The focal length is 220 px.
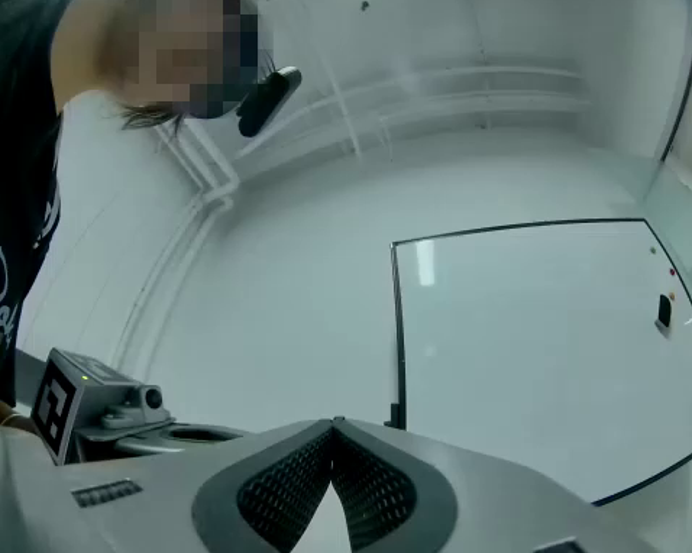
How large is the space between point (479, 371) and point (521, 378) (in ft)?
0.361

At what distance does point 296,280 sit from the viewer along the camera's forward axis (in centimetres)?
130.2

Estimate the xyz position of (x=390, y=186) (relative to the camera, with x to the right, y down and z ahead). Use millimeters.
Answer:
(326, -676, 1588)

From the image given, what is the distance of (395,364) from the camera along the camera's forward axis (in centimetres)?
83.7

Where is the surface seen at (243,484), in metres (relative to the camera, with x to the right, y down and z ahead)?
(-0.029, 0.059, 0.042)

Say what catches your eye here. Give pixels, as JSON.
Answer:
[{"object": "whiteboard", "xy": [546, 359]}]

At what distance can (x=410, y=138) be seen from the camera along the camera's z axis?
2.026m

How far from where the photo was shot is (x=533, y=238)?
2.043 ft

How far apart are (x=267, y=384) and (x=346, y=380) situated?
414mm

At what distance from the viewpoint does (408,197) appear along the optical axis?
1.442 m

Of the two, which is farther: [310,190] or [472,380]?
[310,190]

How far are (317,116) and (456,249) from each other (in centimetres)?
195.0

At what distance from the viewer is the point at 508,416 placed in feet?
1.247

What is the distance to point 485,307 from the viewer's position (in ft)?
1.814

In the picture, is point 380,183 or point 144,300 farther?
point 380,183

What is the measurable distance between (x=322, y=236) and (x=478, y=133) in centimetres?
183.9

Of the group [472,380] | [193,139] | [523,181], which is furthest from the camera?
[193,139]

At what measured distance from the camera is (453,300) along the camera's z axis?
0.597 metres
